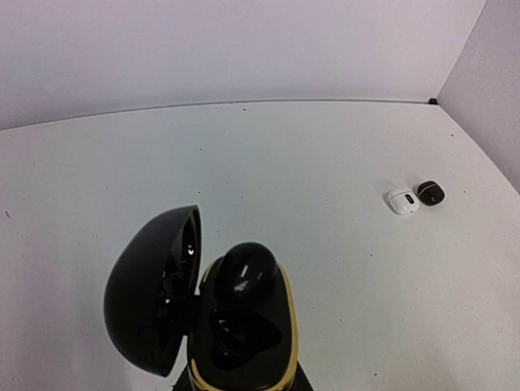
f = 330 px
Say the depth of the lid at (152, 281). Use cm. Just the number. 7.2
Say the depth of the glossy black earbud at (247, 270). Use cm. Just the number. 8.3
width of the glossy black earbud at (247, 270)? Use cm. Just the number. 1.6
